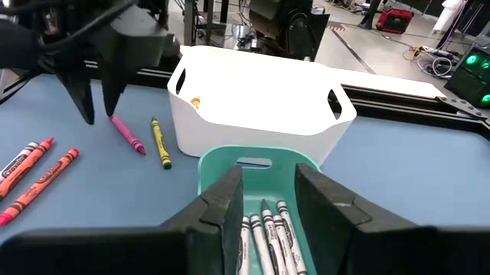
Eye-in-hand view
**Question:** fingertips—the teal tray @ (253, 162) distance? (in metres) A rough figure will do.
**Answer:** The teal tray @ (253, 162) sits 0.12 meters from the gripper's fingertips.

